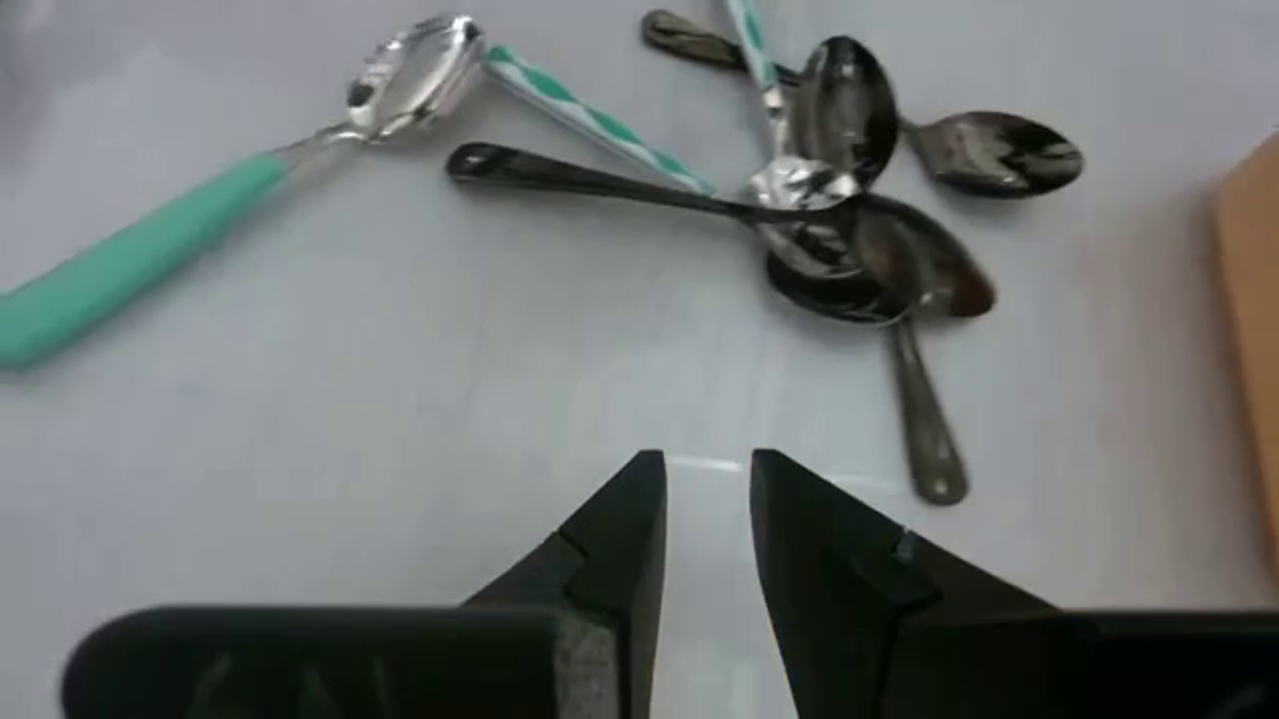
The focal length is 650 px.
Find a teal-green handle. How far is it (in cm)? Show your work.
Pixel: (90, 286)
Edge pixels: (124, 229), (153, 281)
Span in pixels = √((153 − 124)² + (281 − 229)²) = 60 px
True span ≈ 1.9 cm
Distance from the camera = focal length × true span / span in pixels = 650 × 1.9 / 60 = 20.6 cm
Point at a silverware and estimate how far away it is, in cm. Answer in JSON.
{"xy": [996, 156], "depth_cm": 23.1}
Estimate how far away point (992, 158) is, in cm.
23.2
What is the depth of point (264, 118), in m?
0.232
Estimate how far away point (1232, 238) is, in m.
0.236
